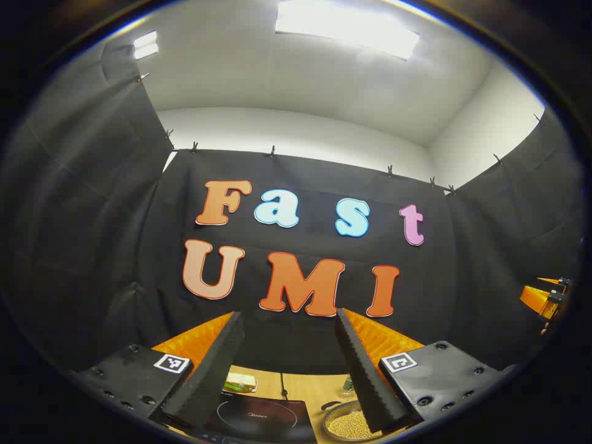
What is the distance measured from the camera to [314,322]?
784 mm

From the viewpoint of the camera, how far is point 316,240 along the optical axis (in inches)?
38.09

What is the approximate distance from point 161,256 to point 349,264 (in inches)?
40.60

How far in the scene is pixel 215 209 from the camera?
106.9cm

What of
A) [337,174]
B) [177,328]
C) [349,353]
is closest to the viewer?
[349,353]

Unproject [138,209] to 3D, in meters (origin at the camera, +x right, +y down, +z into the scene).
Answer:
(-0.975, -0.093, 0.925)

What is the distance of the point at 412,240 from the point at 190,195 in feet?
4.569

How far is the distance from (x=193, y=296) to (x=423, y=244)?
1327 mm

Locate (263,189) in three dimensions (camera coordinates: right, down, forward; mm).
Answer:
(-192, -224, 1141)

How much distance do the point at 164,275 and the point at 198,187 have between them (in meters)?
0.664

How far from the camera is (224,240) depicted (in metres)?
0.979

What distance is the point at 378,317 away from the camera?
2.598 feet

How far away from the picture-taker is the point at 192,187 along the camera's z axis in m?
1.153

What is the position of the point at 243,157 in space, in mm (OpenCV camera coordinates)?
(-369, -522, 1285)

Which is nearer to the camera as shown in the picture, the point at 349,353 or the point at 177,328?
the point at 349,353

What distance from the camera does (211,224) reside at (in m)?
1.027

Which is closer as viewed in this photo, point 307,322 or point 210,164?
point 307,322

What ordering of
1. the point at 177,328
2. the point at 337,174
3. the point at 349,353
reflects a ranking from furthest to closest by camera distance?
the point at 337,174
the point at 177,328
the point at 349,353

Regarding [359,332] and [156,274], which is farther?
[156,274]

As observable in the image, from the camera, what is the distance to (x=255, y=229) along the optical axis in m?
1.008

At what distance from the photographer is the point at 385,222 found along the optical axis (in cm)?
102.3

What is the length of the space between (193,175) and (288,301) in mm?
1114

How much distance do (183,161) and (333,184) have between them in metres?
1.124
